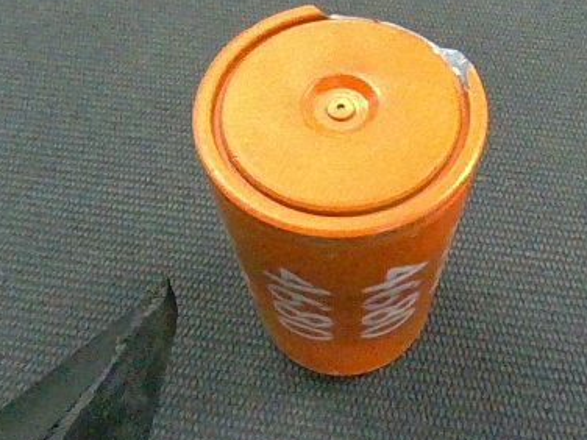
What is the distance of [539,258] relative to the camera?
16.6cm

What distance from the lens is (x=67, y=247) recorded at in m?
0.18

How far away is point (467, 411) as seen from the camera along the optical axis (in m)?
0.15

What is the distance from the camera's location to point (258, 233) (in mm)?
88

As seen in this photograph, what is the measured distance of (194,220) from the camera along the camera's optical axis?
17.9cm

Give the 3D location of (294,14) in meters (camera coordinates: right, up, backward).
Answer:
(0.000, 0.034, -0.101)

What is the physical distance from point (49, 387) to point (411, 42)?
0.228 ft

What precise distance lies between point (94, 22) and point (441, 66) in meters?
0.16

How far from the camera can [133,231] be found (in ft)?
0.58

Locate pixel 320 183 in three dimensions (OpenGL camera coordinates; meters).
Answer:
(0.004, 0.005, -0.085)

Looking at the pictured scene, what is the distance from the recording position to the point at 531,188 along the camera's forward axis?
17.7 cm

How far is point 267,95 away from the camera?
9.1 centimetres

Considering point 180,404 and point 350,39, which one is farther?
point 180,404

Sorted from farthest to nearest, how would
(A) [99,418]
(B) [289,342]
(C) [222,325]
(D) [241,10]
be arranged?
(D) [241,10]
(C) [222,325]
(B) [289,342]
(A) [99,418]

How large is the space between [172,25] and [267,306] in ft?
0.43

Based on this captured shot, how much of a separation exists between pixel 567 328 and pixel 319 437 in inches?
2.67

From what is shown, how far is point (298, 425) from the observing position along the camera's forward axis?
150 millimetres

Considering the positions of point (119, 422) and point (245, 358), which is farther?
point (245, 358)

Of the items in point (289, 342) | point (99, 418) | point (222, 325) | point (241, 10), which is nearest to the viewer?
point (99, 418)

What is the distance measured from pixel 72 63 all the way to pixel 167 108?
0.04m

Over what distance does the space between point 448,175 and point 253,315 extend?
0.09m

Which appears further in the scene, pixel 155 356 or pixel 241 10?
pixel 241 10

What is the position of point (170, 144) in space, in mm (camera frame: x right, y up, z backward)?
(-37, 23, -192)
